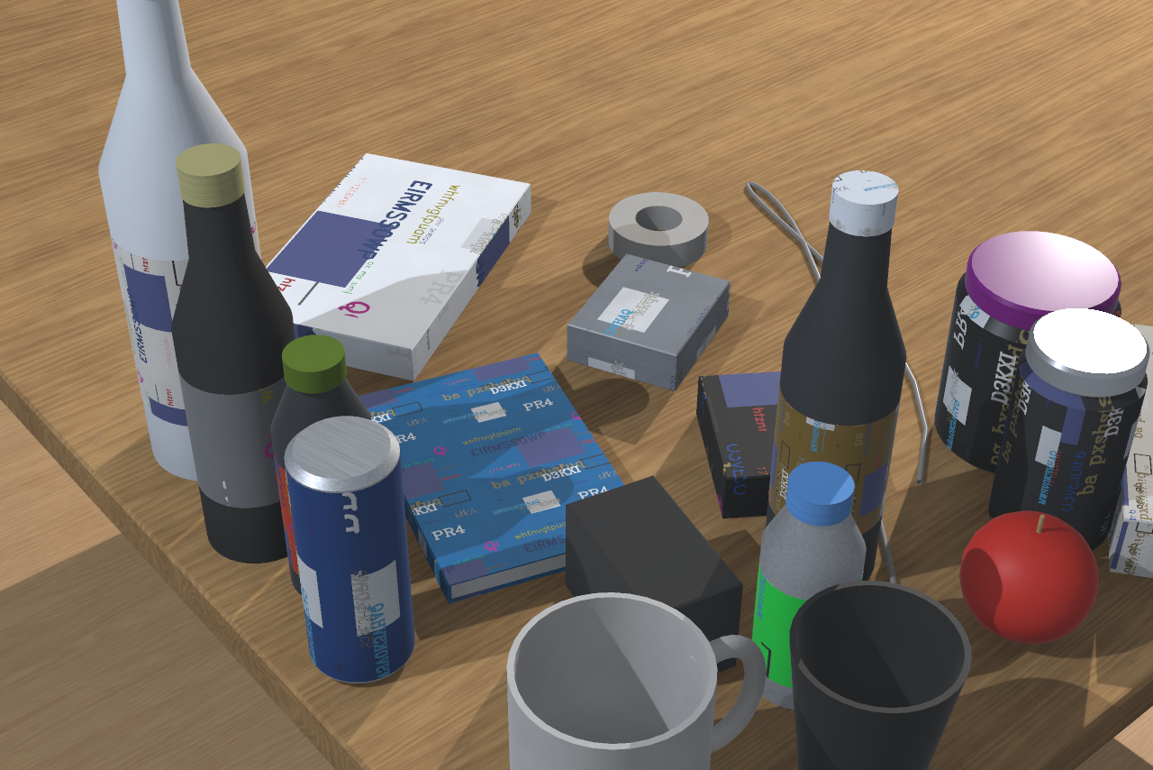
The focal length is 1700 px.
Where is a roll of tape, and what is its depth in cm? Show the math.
Position in the image: (660, 215)
Edge pixels: (609, 221), (707, 235)
Span in pixels = sqrt((707 - 609)^2 + (235 - 221)^2) = 99 px
Actual span ≈ 6.7 cm
Distance from the camera = focal length * actual span / span in pixels = 1700 * 6.7 / 99 = 115.1 cm
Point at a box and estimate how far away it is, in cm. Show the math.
Position in the image: (649, 321)
Edge pixels: (585, 302), (711, 338)
Span in pixels = sqrt((711 - 585)^2 + (338 - 302)^2) = 131 px
Actual span ≈ 8.1 cm
Distance from the camera = focal length * actual span / span in pixels = 1700 * 8.1 / 131 = 105.1 cm
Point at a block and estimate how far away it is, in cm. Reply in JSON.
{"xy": [650, 557], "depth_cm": 83.0}
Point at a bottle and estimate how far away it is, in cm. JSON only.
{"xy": [803, 563], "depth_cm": 77.6}
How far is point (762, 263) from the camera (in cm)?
114.0
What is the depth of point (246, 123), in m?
1.29
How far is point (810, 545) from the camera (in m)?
0.77
